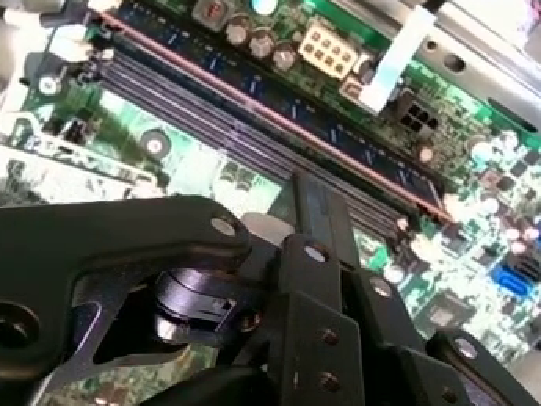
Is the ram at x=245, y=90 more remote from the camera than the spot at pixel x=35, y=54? Nope.
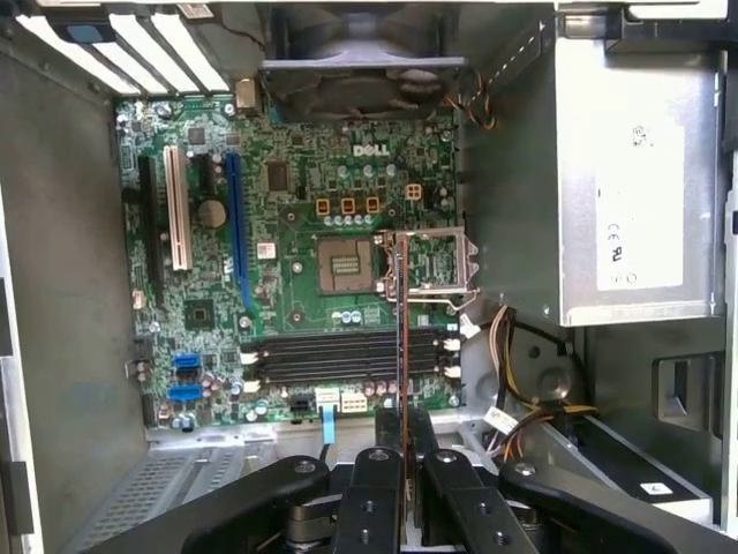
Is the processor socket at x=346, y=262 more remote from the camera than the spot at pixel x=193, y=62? Yep.
